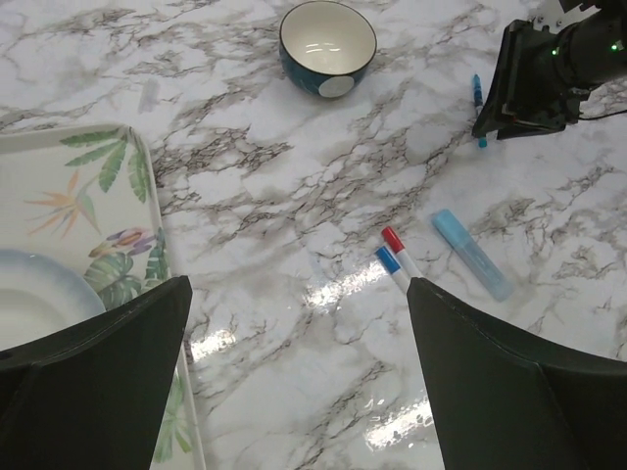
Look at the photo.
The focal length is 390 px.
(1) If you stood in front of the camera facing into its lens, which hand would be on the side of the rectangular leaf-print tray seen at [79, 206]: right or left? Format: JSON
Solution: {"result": "right"}
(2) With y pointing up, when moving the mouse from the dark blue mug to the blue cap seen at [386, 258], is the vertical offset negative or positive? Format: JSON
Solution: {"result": "negative"}
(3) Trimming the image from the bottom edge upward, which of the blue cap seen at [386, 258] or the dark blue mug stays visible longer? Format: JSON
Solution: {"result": "the dark blue mug"}
